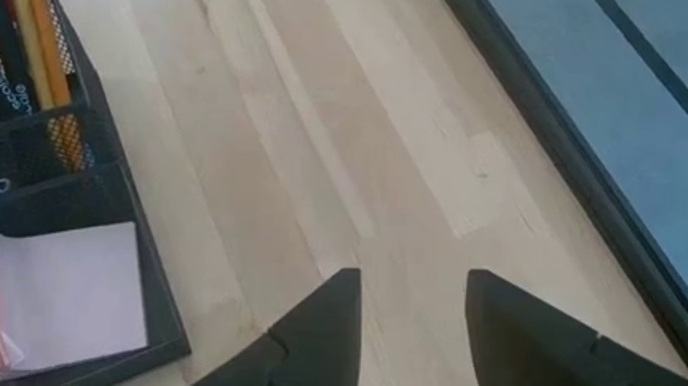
How far is the organizer at 55,189 displaced sideways from the gripper fingers? Give it in centimetres. Use a full sentence.
The side-to-side move that centers the gripper on the organizer at 55,189 is 17.1 cm left.
How far does the organizer at 55,189 lie from the point of view of this shot? Give it in centimetres. Use a full sentence.
From the lens, the organizer at 55,189 is about 26.9 cm away.
